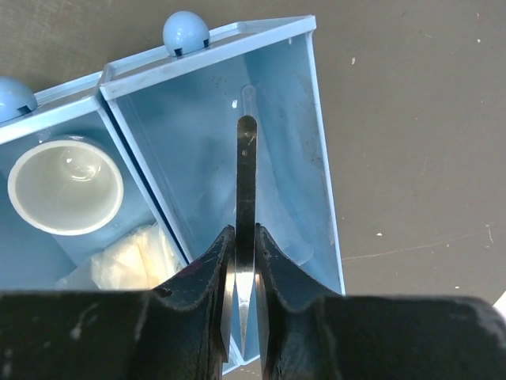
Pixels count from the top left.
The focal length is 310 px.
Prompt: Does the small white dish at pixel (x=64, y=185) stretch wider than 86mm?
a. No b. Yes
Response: a

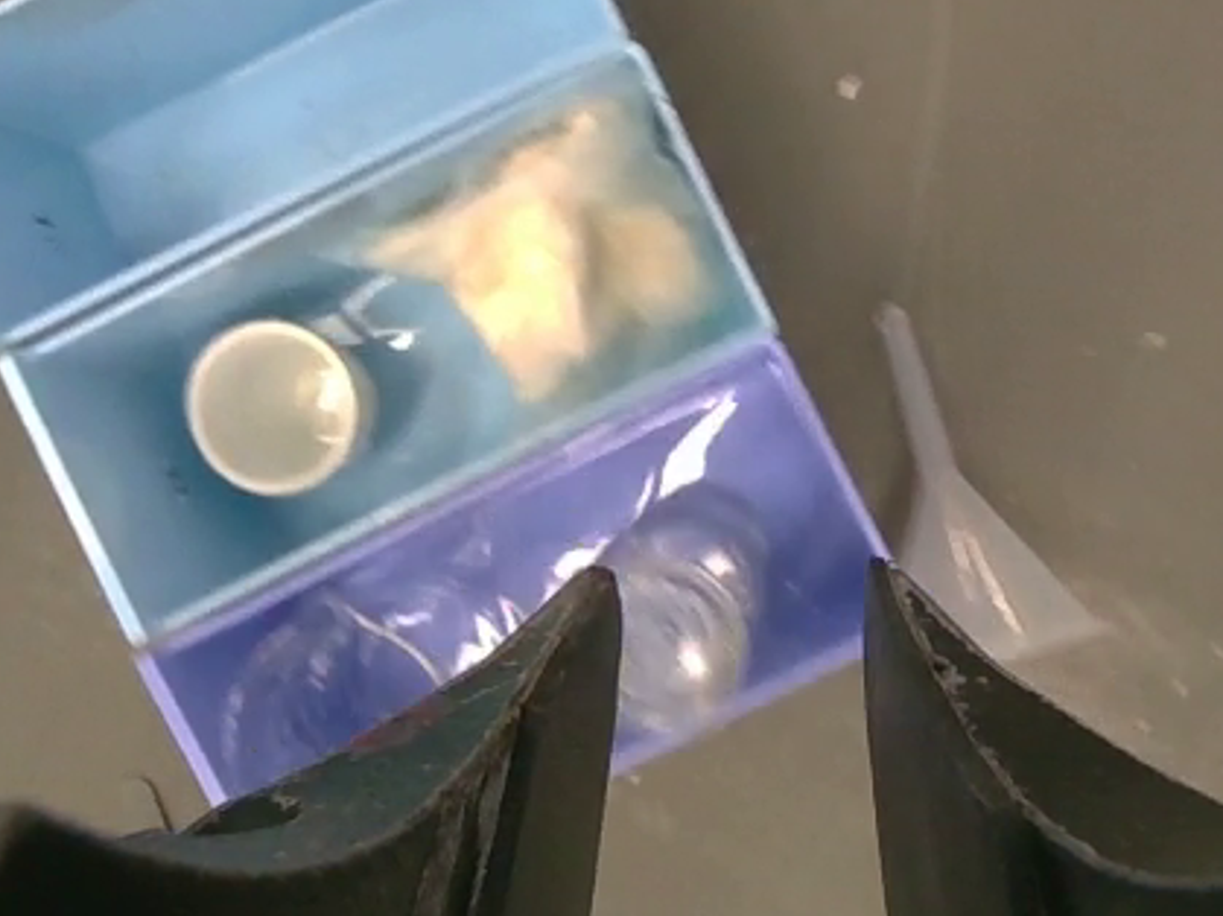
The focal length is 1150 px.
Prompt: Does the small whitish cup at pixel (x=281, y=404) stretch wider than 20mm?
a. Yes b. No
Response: a

